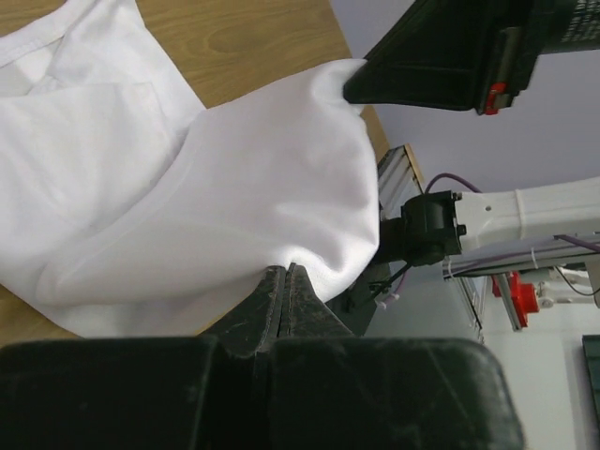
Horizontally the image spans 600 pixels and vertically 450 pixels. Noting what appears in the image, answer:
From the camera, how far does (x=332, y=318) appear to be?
89mm

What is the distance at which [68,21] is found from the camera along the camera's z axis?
10.68 inches

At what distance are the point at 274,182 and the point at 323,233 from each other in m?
0.048

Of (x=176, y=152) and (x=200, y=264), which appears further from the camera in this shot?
(x=176, y=152)

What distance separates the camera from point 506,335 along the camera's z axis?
2807mm

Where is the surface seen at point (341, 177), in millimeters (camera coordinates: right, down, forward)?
(21, -28, 193)

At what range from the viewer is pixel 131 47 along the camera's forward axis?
30.9cm

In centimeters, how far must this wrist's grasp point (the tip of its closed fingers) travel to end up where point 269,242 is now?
1.9

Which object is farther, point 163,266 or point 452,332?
point 452,332

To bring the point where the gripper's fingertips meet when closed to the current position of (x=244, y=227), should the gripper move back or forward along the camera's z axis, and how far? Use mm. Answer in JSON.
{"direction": "forward", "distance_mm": 30}

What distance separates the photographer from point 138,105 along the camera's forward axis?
302mm

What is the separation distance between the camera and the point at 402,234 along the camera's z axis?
48.4 centimetres

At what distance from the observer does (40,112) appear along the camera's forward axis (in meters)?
0.243

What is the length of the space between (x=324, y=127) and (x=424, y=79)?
0.236 ft

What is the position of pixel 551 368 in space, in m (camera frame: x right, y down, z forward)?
(1.711, 0.951, 2.490)

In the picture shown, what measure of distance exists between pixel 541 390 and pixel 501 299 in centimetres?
162.1

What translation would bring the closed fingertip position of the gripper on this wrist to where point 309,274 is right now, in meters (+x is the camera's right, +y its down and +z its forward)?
(0.009, 0.002, 0.001)

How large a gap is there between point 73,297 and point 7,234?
0.054m

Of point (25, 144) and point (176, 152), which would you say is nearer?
point (25, 144)

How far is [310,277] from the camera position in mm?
151

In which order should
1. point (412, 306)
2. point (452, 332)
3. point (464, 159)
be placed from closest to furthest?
point (412, 306) < point (464, 159) < point (452, 332)

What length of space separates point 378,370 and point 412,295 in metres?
0.668

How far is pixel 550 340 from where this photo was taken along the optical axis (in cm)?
261.1

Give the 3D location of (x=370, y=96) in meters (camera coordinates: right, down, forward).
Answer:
(0.044, -0.086, 0.235)

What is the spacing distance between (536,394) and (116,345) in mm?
3075

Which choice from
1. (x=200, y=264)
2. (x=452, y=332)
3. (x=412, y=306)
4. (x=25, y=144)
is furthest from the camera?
(x=452, y=332)

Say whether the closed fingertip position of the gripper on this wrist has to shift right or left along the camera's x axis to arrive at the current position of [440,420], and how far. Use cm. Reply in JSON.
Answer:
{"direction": "right", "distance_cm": 1.7}
